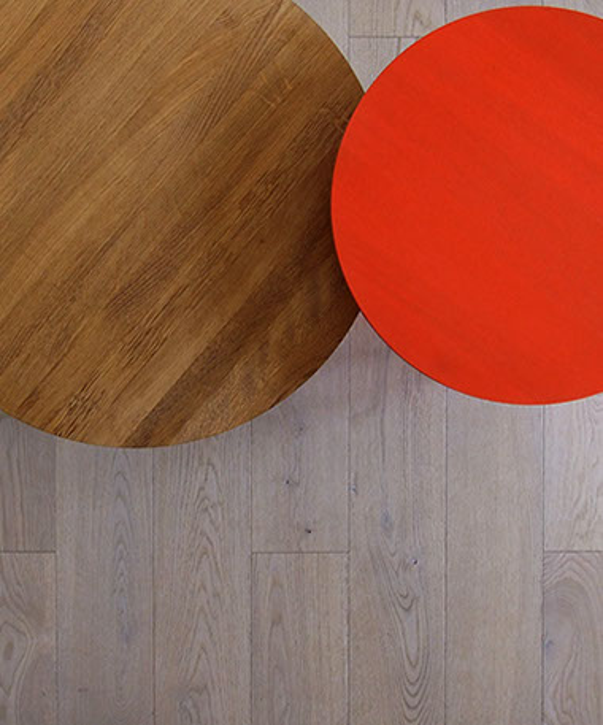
The estimated depth of the floor plank at (303, 465) from the camera is 1.72 m.
Straight-line distance, the floor plank at (303, 465) to the spot at pixel (575, 24): 0.71 m.
The distance from the spot at pixel (384, 165) to the spot at pixel (175, 457) is 0.57 m.
Of the spot at pixel (265, 497) and the spot at pixel (575, 24), the one sitting further away is the spot at pixel (265, 497).
From the viewpoint of this photo, the spot at pixel (175, 457) is 1.72 m away.
